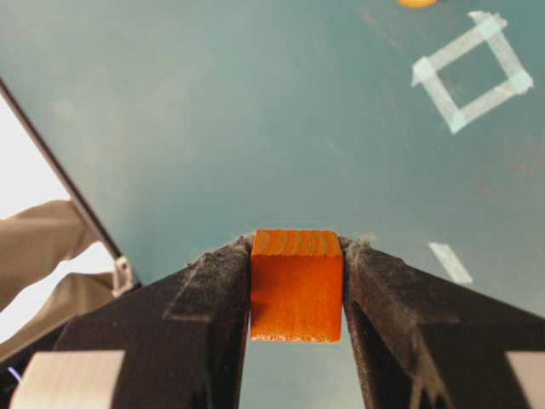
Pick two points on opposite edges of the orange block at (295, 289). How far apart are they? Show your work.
True size ≈ 2.8 cm
Opposite edges: (295, 340), (297, 231)
Size in pixels = √((297 − 295)² + (340 − 231)²) = 109 px
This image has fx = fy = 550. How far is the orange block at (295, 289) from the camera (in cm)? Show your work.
Distance = focal length × true size / size in pixels = 550 × 2.8 / 109 = 14.1 cm
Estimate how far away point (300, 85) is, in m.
0.441
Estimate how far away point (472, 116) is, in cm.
42.3
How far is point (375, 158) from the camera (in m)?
0.445
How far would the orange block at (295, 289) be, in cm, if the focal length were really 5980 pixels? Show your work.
Distance = focal length × true size / size in pixels = 5980 × 2.8 / 109 = 153.6 cm
